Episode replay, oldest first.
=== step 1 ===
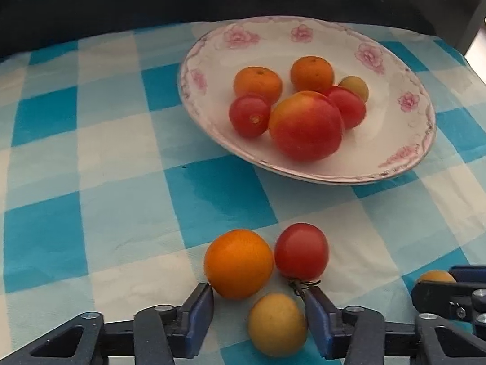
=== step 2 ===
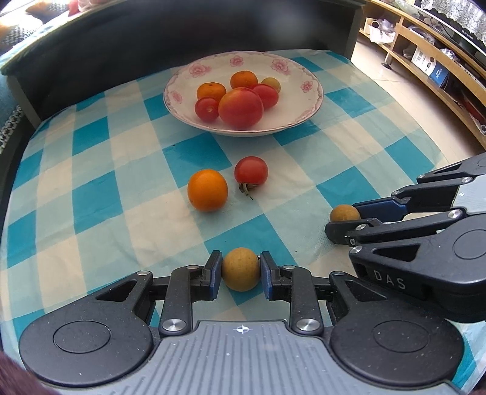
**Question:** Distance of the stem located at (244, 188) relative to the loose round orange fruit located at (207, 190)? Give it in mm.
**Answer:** around 35 millimetres

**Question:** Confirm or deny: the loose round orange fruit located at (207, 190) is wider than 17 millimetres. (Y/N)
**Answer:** Y

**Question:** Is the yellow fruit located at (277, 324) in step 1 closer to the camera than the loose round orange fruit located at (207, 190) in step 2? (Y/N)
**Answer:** Y

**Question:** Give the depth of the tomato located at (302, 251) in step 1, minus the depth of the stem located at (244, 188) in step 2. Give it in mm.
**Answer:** -25 millimetres

